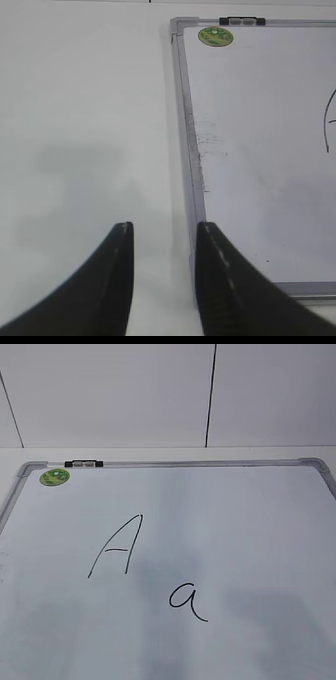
| camera depth of pixel (286,56) (inches) | 20.5 |
| the white table at (54,126) depth estimate (inches) | 16.3 |
| pixel (137,278) depth (from camera) (inches) | 12.1 |
